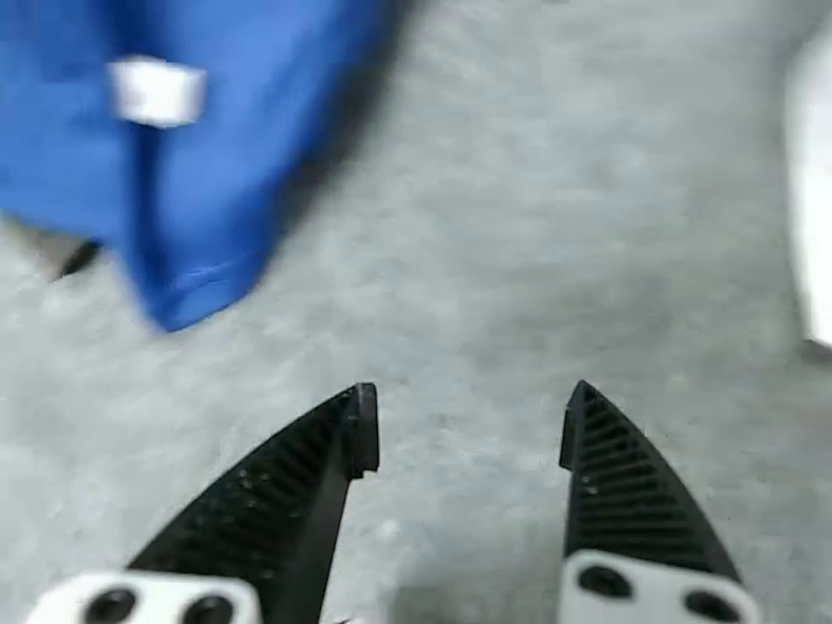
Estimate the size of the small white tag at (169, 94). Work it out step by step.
Real span ≈ 2.9 cm
Endpoints: (115, 84), (201, 101)
Span in the image = √((201 − 115)² + (101 − 84)²) = 88 px
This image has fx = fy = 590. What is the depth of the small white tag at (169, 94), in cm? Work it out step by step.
Distance from the camera = focal length × real span / span in the image = 590 × 2.9 / 88 = 19.4 cm
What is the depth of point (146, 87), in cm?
19.9
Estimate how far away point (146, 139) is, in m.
0.20
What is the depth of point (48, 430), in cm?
20.9
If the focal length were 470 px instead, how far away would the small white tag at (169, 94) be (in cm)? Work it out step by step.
Distance from the camera = focal length × real span / span in the image = 470 × 2.9 / 88 = 15.5 cm
